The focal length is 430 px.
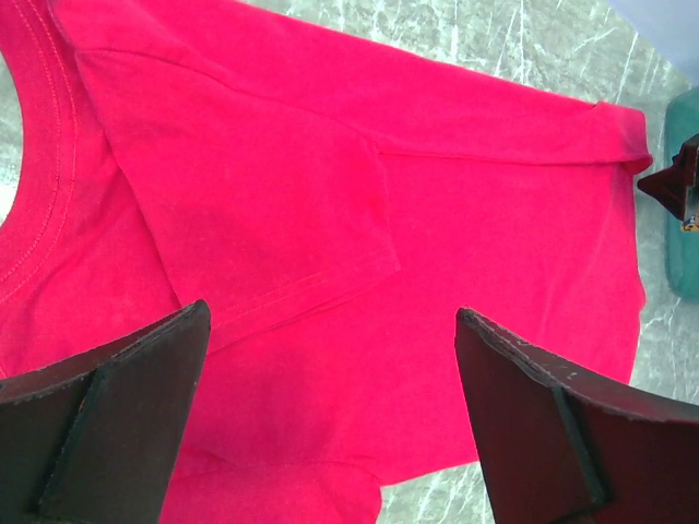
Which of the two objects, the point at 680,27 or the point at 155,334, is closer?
the point at 155,334

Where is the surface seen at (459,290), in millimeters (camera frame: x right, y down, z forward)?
(102, 24, 393)

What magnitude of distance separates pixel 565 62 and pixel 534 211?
197mm

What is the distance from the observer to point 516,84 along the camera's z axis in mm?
439

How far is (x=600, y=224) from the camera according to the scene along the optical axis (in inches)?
20.11

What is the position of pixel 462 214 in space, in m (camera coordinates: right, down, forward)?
(0.107, -0.047, 0.400)

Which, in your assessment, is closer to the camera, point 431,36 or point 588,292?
point 431,36

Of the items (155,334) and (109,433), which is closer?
(109,433)

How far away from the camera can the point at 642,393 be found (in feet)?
0.260

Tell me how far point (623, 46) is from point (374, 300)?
521 mm

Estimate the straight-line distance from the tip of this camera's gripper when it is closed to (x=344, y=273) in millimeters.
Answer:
181

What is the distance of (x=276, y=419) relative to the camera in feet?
0.990

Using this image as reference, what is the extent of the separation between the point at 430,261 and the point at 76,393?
0.326m

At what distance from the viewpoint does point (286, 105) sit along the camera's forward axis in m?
0.311

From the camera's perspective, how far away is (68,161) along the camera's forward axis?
0.244 m

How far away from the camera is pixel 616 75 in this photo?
0.555m

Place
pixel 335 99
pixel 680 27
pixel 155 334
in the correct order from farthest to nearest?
pixel 680 27, pixel 335 99, pixel 155 334

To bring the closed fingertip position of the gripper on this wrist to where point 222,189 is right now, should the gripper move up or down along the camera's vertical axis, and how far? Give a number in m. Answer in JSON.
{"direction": "up", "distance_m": 0.068}

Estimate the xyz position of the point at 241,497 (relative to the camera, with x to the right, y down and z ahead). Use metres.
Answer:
(-0.072, 0.157, 0.286)

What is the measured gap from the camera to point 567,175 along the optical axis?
483 millimetres

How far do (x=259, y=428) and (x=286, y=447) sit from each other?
26mm

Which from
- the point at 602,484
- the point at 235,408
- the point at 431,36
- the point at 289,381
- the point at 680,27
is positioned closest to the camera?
the point at 602,484

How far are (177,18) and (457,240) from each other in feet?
0.916

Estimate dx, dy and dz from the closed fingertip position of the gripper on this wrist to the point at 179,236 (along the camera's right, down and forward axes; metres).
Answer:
(-0.101, -0.036, 0.122)

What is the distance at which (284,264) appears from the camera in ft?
1.005

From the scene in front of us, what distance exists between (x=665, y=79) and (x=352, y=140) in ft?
1.878

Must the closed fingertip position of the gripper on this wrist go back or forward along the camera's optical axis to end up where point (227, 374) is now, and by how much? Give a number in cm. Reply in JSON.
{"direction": "forward", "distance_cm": 13.7}
